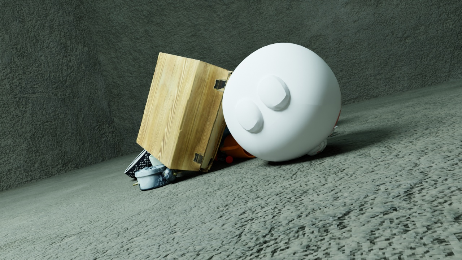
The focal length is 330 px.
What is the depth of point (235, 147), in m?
0.924
